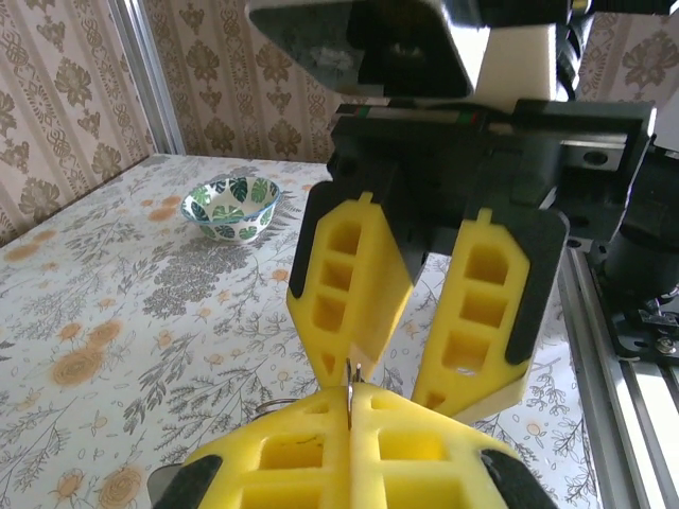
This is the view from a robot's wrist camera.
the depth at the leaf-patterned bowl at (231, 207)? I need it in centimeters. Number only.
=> 56.8
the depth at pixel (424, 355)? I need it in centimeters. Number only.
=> 10.9
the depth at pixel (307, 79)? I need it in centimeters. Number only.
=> 69.9
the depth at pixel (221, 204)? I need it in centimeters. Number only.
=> 56.3
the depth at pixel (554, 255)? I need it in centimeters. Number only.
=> 10.1
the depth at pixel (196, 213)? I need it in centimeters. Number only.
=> 52.8
